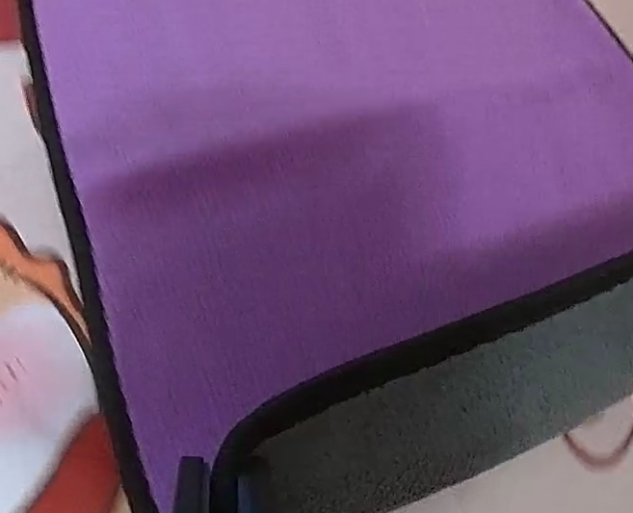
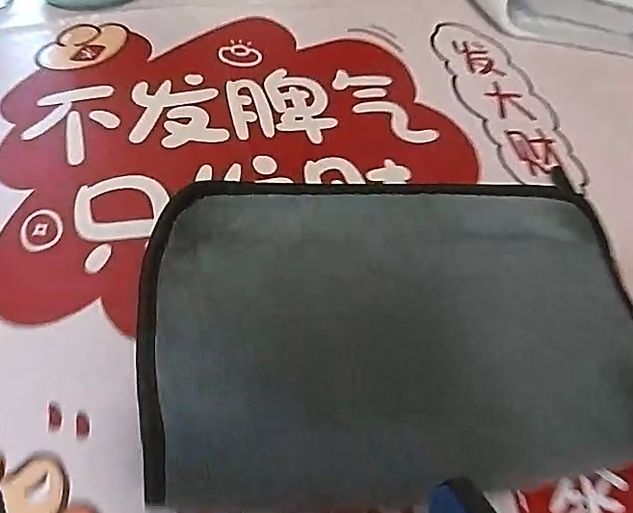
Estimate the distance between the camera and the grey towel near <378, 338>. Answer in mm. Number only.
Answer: 294
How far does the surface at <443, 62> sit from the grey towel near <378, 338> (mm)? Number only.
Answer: 290
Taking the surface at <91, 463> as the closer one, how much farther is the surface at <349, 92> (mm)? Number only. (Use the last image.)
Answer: 187
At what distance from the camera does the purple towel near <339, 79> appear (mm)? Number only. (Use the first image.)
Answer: 237
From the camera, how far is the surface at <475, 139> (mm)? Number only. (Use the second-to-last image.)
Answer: 237
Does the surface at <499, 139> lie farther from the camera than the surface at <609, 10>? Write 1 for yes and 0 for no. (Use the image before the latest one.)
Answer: 0
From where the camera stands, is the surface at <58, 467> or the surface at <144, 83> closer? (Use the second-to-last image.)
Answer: surface at <58, 467>
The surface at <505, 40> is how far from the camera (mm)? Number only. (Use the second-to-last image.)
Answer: 265
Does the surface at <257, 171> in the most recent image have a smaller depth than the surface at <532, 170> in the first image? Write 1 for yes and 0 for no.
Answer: 0
